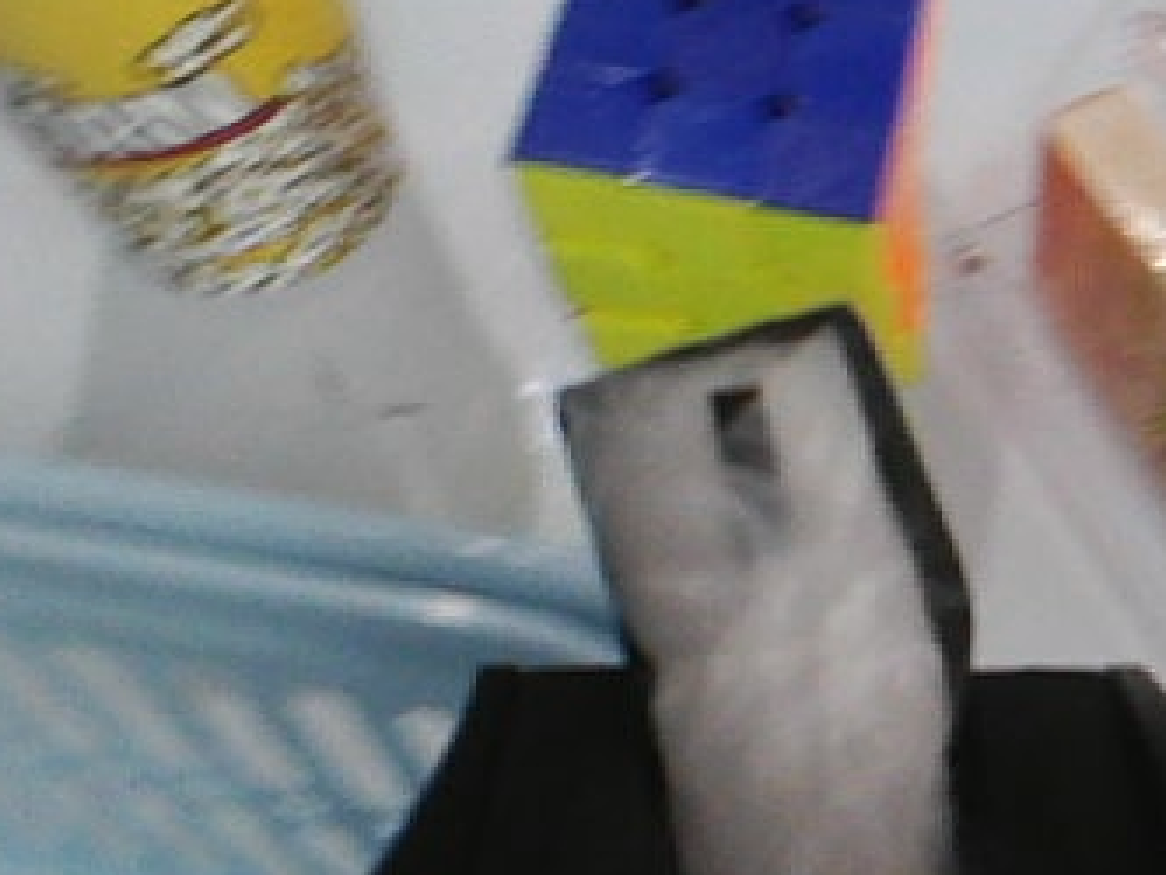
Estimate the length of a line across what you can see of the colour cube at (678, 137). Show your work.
Actual size ≈ 9.3 cm
Edges: (517, 133), (916, 145)
Size in pixels = √((916 - 517)² + (145 - 133)²) = 399 px
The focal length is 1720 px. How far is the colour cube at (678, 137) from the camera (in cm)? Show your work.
Depth = focal length × actual size / size in pixels = 1720 × 9.3 / 399 = 40.1 cm
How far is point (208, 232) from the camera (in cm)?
45.8
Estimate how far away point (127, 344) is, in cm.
48.2
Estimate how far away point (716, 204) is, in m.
0.391
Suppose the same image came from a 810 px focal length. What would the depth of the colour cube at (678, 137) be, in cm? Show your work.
Depth = focal length × actual size / size in pixels = 810 × 9.3 / 399 = 18.9 cm
